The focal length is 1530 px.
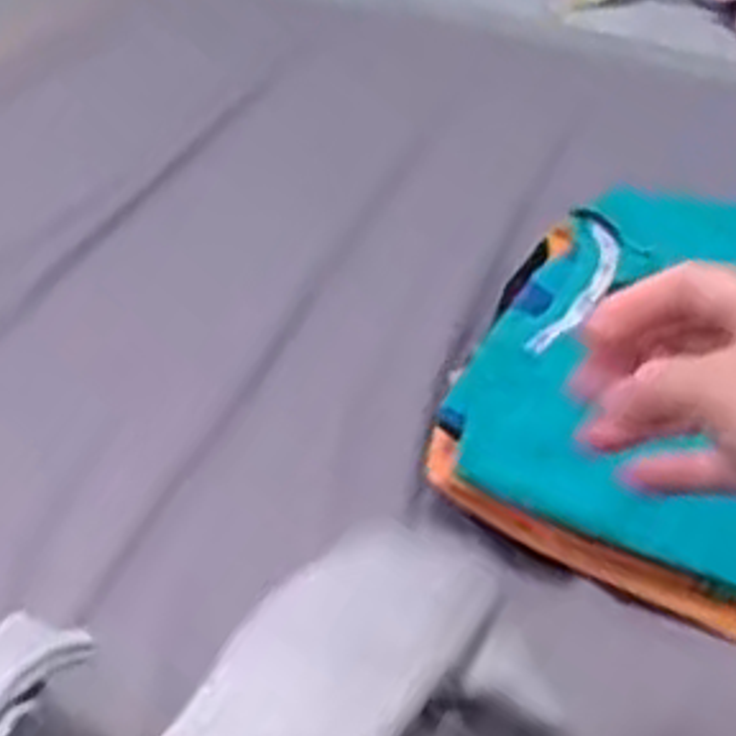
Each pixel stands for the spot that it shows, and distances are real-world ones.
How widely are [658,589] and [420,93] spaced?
0.888 m

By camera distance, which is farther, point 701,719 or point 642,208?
point 642,208

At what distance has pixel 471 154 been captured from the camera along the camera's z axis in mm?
1607

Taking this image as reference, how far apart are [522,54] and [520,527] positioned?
2.549 feet

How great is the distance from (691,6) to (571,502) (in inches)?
31.48

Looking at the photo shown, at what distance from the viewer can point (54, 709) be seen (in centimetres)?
67.2

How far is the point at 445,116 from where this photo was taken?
5.175ft

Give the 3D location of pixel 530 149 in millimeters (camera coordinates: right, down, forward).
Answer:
(166, -224, 1565)

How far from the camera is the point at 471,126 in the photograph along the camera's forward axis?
157.7 centimetres

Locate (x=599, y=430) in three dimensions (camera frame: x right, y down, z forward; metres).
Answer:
(0.081, 0.022, 0.550)

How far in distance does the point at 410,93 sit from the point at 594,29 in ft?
0.769

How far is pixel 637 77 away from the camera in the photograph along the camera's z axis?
1421mm

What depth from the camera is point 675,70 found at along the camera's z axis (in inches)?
54.69

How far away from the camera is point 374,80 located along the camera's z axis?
5.165 feet

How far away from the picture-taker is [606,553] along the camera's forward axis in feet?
2.550

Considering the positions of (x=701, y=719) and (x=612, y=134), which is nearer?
(x=701, y=719)

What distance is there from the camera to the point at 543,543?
0.788 metres

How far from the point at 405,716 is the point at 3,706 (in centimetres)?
21.8

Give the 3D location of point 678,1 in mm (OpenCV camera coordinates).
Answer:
(293, -347, 1444)

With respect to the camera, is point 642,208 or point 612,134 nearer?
point 642,208

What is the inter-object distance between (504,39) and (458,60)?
0.065m

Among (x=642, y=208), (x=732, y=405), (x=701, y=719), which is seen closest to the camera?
(x=732, y=405)

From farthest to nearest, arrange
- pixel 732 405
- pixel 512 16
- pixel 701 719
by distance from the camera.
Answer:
pixel 512 16
pixel 701 719
pixel 732 405
